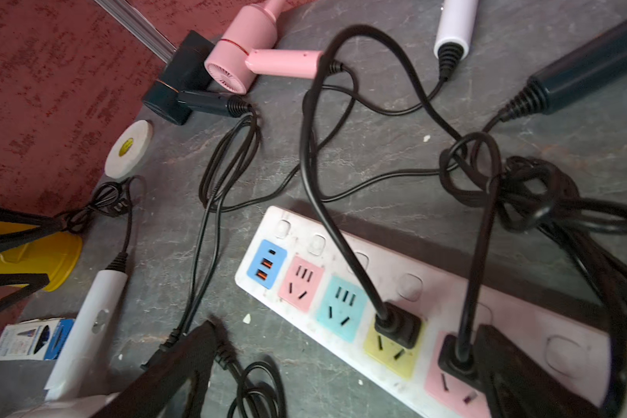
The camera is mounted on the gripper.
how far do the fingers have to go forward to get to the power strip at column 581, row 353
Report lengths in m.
About 0.023 m, forward only.
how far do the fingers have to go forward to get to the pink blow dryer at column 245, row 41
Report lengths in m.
About 0.380 m, forward only.
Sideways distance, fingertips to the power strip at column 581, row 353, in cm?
11.9 cm right, more or less.
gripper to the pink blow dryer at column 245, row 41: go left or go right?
The answer is left.
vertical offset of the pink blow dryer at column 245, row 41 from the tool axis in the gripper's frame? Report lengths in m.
It's 0.103 m up.
